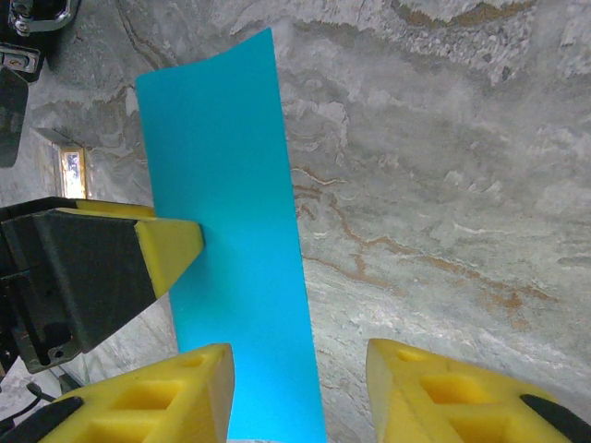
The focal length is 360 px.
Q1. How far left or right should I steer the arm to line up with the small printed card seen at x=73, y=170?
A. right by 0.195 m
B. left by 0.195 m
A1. B

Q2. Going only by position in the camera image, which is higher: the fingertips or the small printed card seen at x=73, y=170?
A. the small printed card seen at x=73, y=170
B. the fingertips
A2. A

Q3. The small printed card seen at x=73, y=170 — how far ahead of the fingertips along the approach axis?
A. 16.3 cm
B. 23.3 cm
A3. B

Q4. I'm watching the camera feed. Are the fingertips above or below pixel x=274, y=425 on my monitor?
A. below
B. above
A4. B

